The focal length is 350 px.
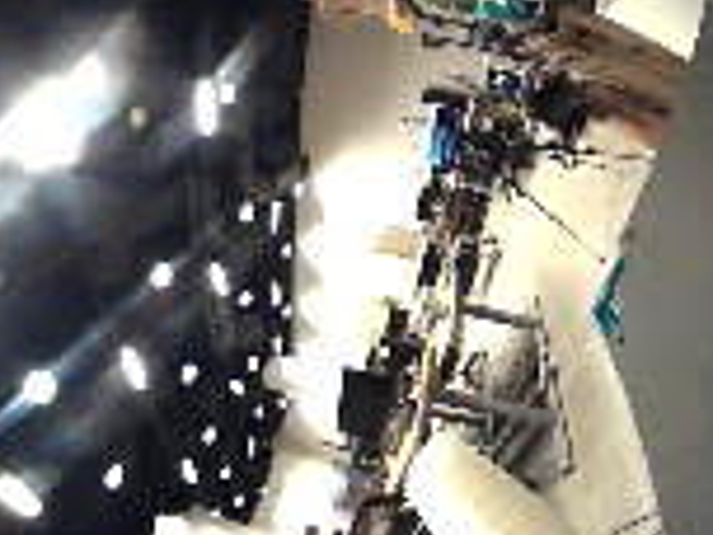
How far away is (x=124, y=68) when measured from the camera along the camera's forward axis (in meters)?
2.574

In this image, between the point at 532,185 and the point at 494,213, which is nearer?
the point at 532,185

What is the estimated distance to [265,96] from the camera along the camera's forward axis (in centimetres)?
458.4

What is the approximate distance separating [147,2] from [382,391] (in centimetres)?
375.4

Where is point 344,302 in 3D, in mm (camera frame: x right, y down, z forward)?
(-215, 629, 6348)

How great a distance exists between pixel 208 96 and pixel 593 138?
3.641 m

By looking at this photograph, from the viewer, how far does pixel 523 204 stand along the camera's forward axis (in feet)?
10.869

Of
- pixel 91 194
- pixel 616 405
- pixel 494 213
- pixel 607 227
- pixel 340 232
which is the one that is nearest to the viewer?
pixel 616 405

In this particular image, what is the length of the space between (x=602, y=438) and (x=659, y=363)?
146.0 centimetres

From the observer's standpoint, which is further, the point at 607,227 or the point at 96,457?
the point at 96,457

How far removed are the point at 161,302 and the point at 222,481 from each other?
400.7 cm

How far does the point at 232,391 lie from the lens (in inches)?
231.41

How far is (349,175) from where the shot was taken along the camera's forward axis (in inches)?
218.22

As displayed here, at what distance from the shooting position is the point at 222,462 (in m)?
5.950

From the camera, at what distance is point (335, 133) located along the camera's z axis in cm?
535.8

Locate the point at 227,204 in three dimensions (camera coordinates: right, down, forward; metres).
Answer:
(-1.743, -0.832, 4.654)

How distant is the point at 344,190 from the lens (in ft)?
18.573

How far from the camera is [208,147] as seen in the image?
3.974m

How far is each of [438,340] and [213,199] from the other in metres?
3.440

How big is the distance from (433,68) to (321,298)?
4.260 m

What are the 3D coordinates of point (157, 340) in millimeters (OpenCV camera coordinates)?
(-2423, 889, 4032)

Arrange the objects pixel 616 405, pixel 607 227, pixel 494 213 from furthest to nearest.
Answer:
pixel 494 213
pixel 607 227
pixel 616 405

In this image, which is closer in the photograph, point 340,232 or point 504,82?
point 504,82
